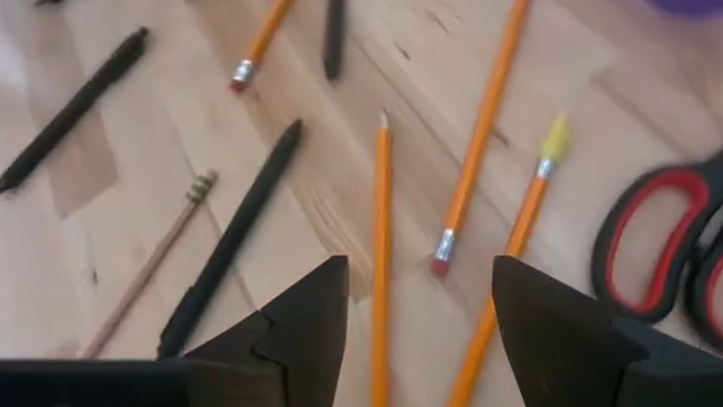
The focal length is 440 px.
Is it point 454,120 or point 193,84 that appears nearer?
point 454,120

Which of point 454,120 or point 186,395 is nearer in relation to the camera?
point 186,395

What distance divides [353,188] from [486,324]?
0.299ft

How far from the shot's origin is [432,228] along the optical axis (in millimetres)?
205

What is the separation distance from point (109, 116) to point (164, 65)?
0.05 metres

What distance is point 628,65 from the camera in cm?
20.4

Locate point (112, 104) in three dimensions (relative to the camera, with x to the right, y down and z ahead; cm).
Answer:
(-16.5, -6.6, 29.7)

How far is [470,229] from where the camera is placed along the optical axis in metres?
0.20

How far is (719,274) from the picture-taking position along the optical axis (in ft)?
0.54

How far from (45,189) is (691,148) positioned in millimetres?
360

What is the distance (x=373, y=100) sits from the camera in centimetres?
23.9

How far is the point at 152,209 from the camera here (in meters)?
0.26

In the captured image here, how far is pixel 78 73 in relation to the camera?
31.8 centimetres

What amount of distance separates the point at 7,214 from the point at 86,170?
0.06m

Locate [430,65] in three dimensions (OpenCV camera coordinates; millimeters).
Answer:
(38, -75, 236)

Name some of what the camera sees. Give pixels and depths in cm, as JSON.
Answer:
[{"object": "scissors", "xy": [702, 240], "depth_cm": 16.7}]

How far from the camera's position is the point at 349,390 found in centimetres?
19.0

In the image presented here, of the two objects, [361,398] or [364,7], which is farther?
[364,7]
